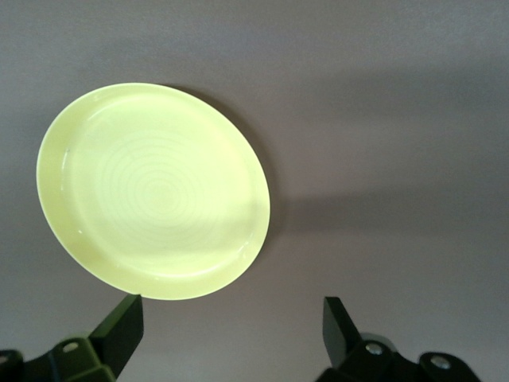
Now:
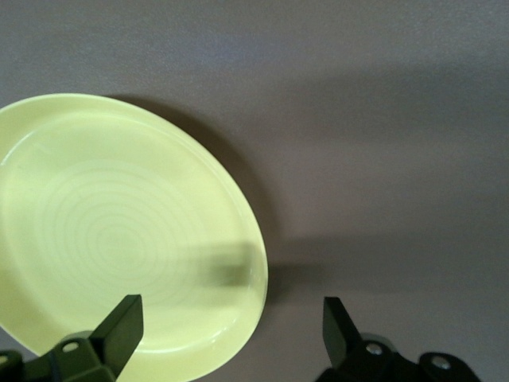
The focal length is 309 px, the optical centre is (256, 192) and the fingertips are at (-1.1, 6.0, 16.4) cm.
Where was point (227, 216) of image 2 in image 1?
[243, 177]
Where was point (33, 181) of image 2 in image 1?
[97, 145]
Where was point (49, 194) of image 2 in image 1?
[109, 155]
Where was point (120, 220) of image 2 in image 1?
[162, 175]
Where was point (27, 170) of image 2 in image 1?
[93, 137]
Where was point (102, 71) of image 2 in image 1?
[155, 66]
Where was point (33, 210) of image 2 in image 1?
[95, 167]
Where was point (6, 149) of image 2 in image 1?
[79, 123]
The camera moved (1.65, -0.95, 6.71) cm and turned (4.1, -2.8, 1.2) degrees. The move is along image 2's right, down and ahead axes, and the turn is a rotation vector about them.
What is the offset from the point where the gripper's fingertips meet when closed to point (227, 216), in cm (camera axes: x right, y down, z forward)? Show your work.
Same point in image 1: (243, 177)
Lens distortion: small
Without the rotation = (243, 177) rotated by (-4.1, 2.8, -1.2) degrees = (258, 199)
Disparity in x = 258 − 227 = 31 px
Pixels from centre = 258 − 256 = 2 px
Depth = (focal length × move right − pixels from centre × move ahead) ÷ disparity = (309 × 1.65 − 2 × 6.71) ÷ 31 = (509.85 − 13.42) ÷ 31 = 496.43 ÷ 31 = 16.0 cm
Right of the camera = (x − centre x) × depth ÷ focal length = (227 − 256) × 16.0 ÷ 309 = -1.5 cm
Down from the camera = (y − centre y) × depth ÷ focal length = (216 − 192) × 16.0 ÷ 309 = 1.2 cm
From the fingertips = (right, down, depth) − fingertips = (-1.5, 1.2, 16.0) − (-1.1, 6.0, 16.4) = (-0.4, -4.8, -0.4) cm
Is that point where the fingertips would close? no
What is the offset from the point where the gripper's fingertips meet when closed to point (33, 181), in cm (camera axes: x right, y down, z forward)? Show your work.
Same point in image 1: (97, 145)
Lens distortion: small
Without the rotation = (97, 145) rotated by (-4.1, 2.8, -1.2) degrees = (116, 171)
Disparity in x = 116 − 33 = 83 px
Pixels from centre = 116 − 256 = -140 px
Depth = (focal length × move right − pixels from centre × move ahead) ÷ disparity = (309 × 1.65 − (-140) × 6.71) ÷ 83 = (509.85 − (-939.4)) ÷ 83 = 1449.25 ÷ 83 = 17.5 cm
Right of the camera ≈ -12.8 cm
Down from the camera ≈ -0.6 cm
From the fingertips = (right, down, depth) − fingertips = (-12.8, -0.6, 17.5) − (-1.1, 6.0, 16.4) = (-11.7, -6.6, 1.1) cm
Is that point where the fingertips would close? no
